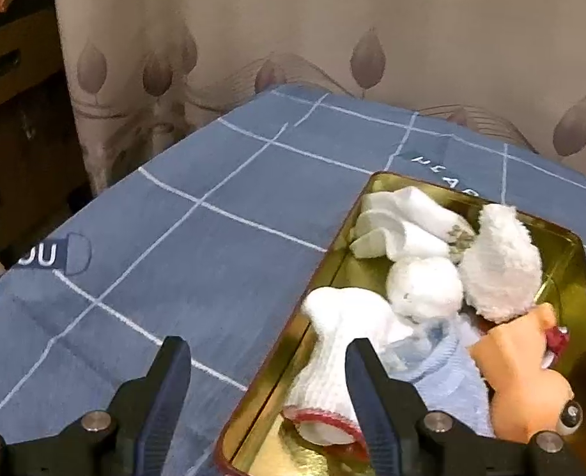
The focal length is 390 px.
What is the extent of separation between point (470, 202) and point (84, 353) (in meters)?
0.28

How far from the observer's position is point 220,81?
1.797 ft

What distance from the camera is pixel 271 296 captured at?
10.07 inches

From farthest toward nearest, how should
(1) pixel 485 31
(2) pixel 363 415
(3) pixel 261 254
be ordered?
(1) pixel 485 31 → (3) pixel 261 254 → (2) pixel 363 415

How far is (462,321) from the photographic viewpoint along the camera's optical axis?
0.21 metres

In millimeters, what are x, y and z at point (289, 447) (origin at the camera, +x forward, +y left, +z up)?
(174, 1, -103)

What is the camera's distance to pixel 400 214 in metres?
0.23

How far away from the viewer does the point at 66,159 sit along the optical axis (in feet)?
2.40

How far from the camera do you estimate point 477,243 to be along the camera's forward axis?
215 mm

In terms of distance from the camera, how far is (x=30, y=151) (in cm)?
63.9

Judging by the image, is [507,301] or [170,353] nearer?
[170,353]

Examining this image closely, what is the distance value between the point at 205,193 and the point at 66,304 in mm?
150

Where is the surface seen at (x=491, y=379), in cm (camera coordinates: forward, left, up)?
(16.3, -9.6, -6.7)

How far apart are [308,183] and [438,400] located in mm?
249

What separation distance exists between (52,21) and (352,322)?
74.3 centimetres

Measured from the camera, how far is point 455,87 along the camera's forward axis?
1.434 ft

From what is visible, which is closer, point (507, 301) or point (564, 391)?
point (564, 391)

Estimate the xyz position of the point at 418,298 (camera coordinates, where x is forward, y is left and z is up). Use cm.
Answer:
(19.2, -6.4, -3.1)

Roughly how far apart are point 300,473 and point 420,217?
15.6 centimetres

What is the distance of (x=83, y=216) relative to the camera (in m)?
0.29

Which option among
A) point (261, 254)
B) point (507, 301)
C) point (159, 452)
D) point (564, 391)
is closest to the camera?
point (159, 452)

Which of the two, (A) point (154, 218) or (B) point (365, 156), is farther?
(B) point (365, 156)

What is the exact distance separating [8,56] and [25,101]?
0.10 metres
